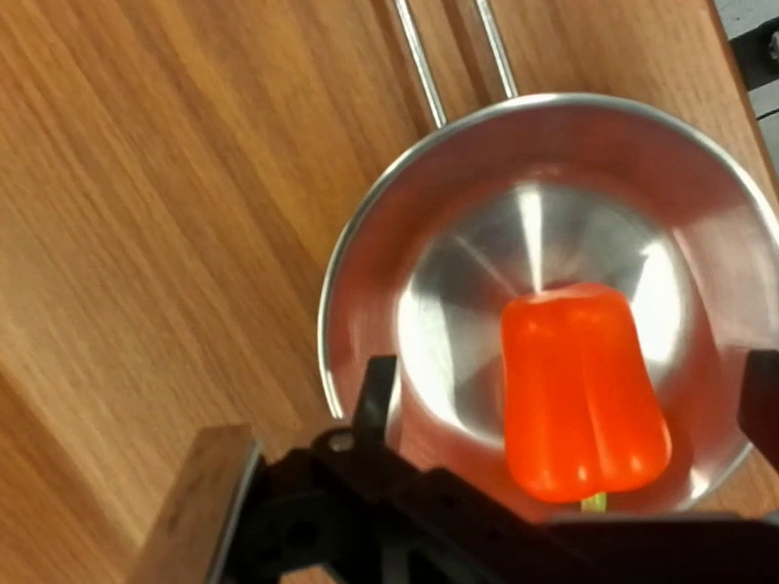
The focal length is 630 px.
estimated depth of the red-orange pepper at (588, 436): 17.1 centimeters
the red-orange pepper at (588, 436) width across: 4.1 centimeters
